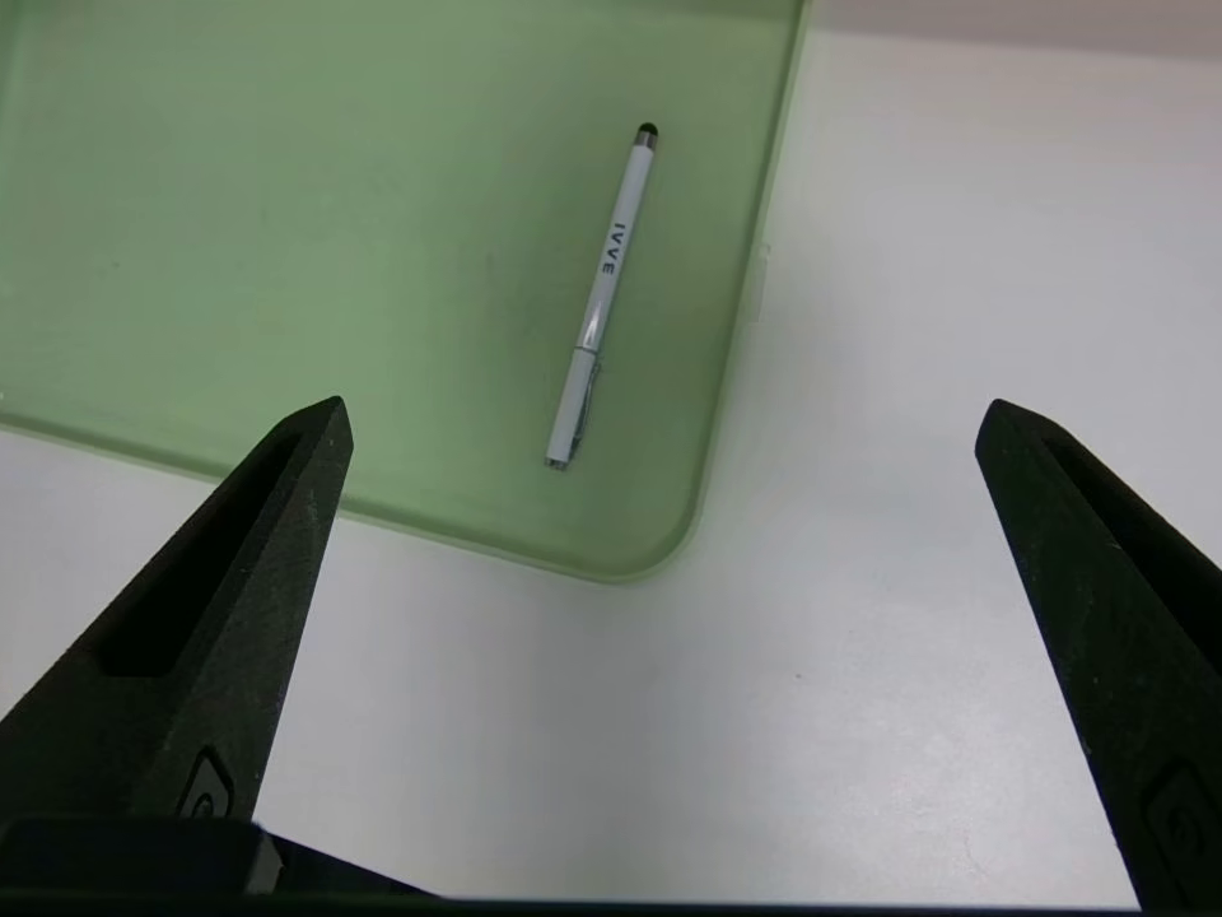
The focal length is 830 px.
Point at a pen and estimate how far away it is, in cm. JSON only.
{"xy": [602, 298], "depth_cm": 32.5}
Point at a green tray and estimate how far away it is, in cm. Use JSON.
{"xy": [276, 231], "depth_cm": 36.6}
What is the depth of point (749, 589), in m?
0.31
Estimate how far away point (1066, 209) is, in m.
0.29
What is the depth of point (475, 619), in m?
0.34
